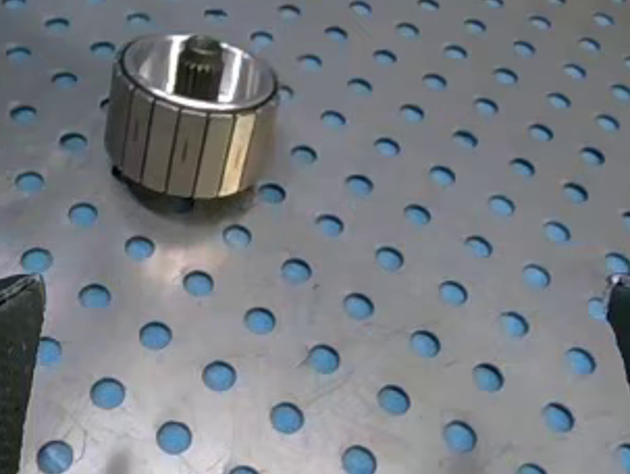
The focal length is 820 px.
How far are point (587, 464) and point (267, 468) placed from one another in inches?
2.47

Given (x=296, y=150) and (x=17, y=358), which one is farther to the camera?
(x=296, y=150)

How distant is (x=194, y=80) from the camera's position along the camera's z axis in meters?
0.174

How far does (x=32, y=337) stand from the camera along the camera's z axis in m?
0.095

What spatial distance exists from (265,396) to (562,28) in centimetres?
15.6

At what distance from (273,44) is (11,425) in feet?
0.513

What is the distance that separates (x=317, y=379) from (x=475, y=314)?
40 millimetres

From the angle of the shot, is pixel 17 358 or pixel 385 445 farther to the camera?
pixel 385 445

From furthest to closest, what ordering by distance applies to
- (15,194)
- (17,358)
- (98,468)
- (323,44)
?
1. (323,44)
2. (15,194)
3. (98,468)
4. (17,358)

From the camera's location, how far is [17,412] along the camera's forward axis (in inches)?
3.55

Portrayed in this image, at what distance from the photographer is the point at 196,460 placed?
0.491 ft

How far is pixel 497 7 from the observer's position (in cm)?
25.3

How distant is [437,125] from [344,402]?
0.280 ft

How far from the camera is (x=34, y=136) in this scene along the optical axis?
0.188m

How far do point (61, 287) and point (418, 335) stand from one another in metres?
0.076

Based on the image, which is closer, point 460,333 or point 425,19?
point 460,333

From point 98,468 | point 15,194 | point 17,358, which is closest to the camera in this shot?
point 17,358

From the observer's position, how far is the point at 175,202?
18.5 centimetres

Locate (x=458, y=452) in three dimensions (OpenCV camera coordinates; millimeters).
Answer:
(27, 41, 162)

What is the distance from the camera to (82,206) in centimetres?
18.0

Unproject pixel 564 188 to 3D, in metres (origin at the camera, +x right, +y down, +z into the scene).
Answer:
(0.062, -0.012, 0.214)

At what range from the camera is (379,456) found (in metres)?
0.158

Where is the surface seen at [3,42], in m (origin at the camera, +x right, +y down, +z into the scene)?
(-0.081, -0.051, 0.205)
